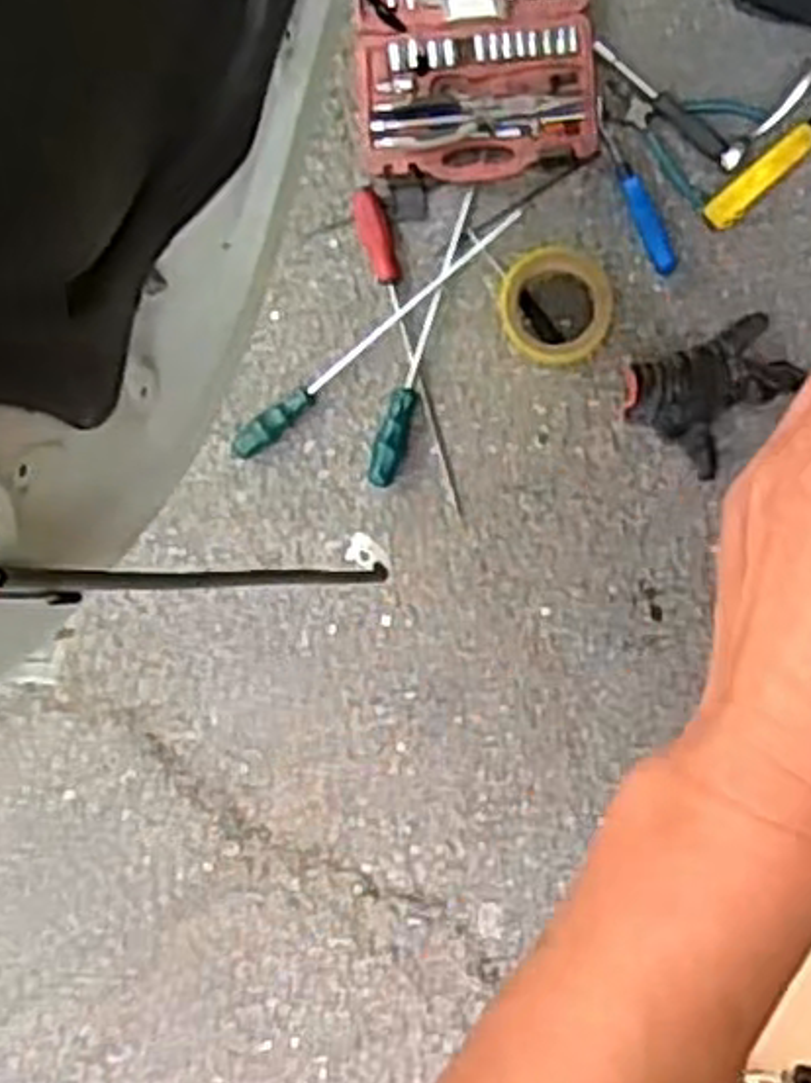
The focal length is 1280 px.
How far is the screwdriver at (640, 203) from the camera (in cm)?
125.3
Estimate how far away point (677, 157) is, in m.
1.261
